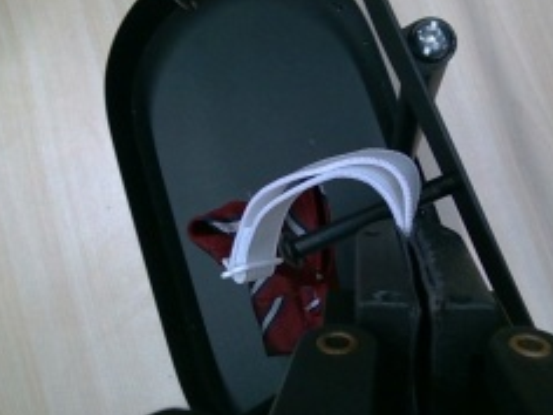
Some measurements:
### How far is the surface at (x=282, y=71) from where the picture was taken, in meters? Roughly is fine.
Along the camera's viewing axis, the surface at (x=282, y=71) is 0.31 m out.

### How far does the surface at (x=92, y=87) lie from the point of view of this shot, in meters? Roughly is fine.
Seen from the camera, the surface at (x=92, y=87) lies at a depth of 0.33 m.

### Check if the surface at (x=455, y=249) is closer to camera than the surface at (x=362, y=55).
Yes

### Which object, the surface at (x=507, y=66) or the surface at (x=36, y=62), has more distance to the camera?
Comparing the surface at (x=507, y=66) with the surface at (x=36, y=62), the object at greater depth is the surface at (x=36, y=62).

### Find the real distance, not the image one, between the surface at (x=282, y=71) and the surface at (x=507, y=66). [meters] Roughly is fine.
The distance from the surface at (x=282, y=71) to the surface at (x=507, y=66) is 0.13 m.

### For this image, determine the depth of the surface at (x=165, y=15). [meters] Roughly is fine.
The camera sees the surface at (x=165, y=15) at a depth of 0.32 m.

